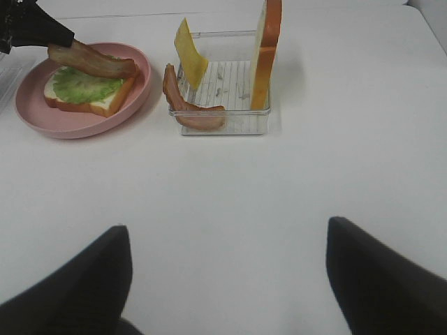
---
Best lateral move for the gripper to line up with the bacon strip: left.
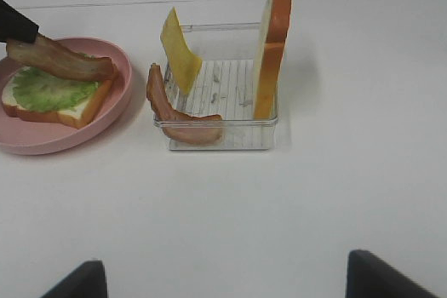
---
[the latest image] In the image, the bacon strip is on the left.
